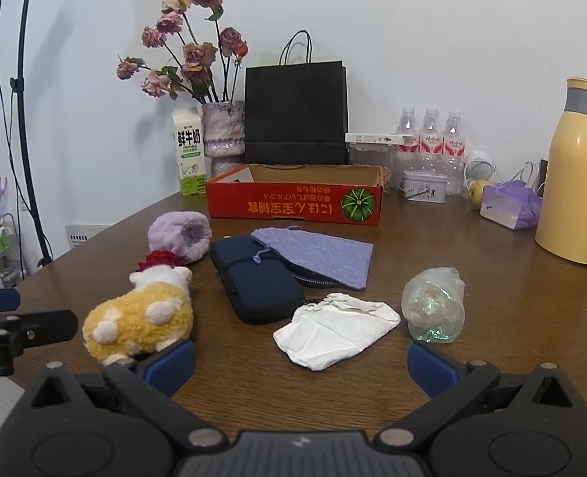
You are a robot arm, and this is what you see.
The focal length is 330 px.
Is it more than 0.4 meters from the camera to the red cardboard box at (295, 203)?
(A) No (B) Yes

B

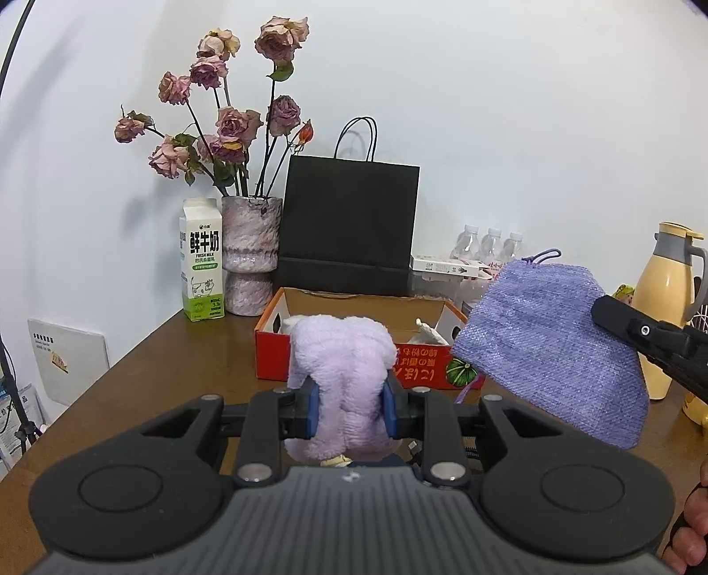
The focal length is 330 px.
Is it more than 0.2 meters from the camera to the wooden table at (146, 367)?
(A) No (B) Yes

B

